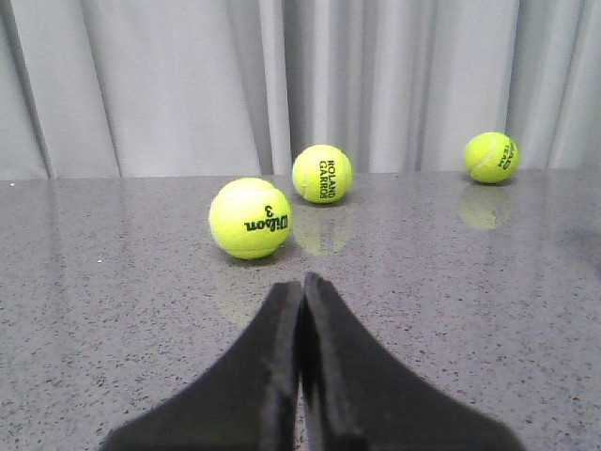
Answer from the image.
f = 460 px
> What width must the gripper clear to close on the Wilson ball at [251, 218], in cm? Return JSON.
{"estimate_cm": 6.8}
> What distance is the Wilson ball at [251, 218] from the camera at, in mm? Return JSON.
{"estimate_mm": 358}
